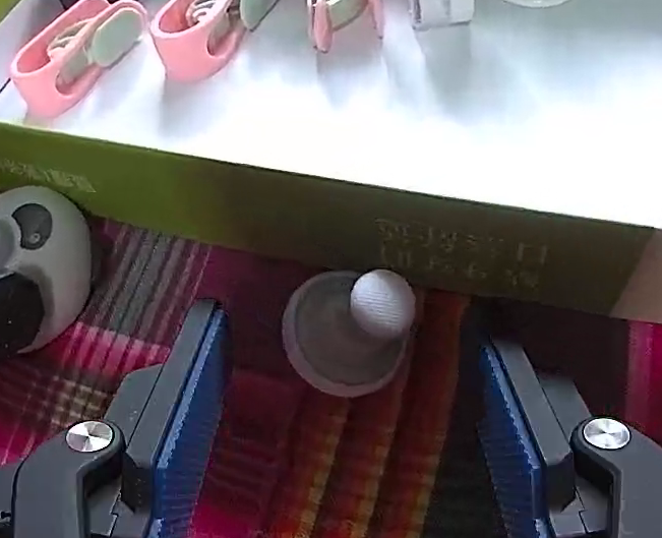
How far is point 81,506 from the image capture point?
0.071 meters

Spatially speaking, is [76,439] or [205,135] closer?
[76,439]

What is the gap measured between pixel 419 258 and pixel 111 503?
7.7cm

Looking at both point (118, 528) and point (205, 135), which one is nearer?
point (118, 528)

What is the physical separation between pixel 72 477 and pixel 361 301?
2.21 inches

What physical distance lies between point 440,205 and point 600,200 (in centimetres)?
5.8

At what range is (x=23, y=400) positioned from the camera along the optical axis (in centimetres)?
14.0

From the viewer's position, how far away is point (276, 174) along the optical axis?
0.116 meters

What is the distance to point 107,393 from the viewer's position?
0.139 meters

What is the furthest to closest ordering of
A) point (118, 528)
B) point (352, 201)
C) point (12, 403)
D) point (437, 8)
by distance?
point (437, 8), point (12, 403), point (352, 201), point (118, 528)

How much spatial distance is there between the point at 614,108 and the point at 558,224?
2.90 inches

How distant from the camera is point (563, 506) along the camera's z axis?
2.96 inches

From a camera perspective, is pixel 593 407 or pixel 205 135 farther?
pixel 205 135

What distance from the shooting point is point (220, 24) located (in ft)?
0.597

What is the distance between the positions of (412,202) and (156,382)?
5.4 centimetres

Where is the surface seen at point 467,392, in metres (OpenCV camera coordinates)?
(0.028, 0.026, 0.128)

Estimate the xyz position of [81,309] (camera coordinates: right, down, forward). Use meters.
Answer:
(-0.062, 0.012, 0.149)

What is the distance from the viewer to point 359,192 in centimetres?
11.3

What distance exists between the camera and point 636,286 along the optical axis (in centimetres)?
11.4

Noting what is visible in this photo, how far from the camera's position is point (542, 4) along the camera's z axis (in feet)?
0.585

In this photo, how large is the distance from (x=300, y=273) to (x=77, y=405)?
0.062 metres

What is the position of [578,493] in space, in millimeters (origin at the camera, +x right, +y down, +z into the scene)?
(33, 32, 77)

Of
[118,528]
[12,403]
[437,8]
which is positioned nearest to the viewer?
[118,528]
